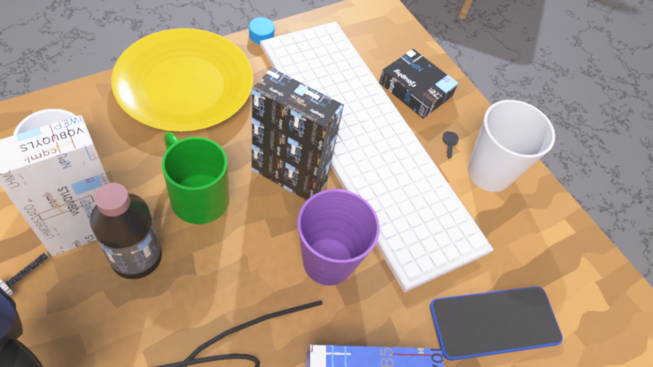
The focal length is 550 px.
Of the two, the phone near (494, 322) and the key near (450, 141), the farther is the key.
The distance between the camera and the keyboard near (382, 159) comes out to 29 in.
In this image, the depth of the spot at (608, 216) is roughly 63 in.
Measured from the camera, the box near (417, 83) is 31 in away.
